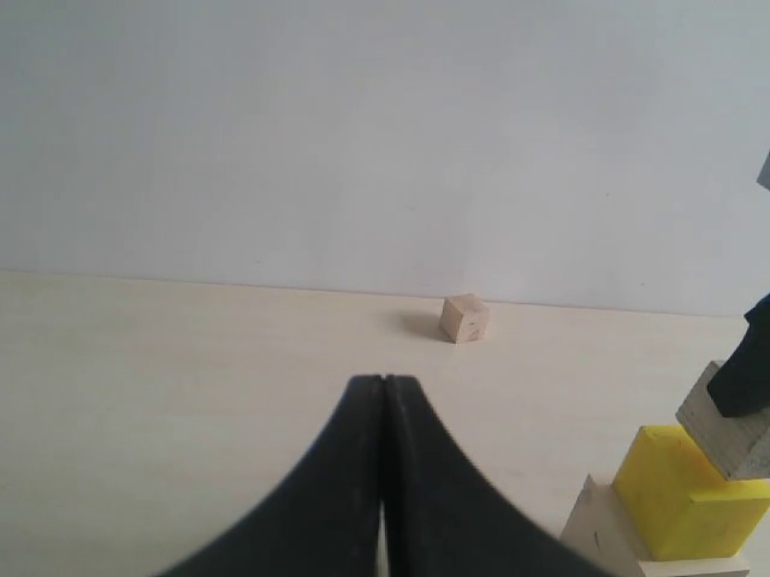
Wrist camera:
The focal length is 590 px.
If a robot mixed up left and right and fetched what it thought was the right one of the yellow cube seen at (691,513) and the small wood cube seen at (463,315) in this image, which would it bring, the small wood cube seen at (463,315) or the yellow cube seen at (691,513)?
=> the small wood cube
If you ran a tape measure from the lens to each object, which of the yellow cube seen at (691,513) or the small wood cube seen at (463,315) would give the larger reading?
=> the small wood cube
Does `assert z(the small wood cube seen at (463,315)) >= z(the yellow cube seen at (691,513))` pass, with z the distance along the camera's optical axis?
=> yes
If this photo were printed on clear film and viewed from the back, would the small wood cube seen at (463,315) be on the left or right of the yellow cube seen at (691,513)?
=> right
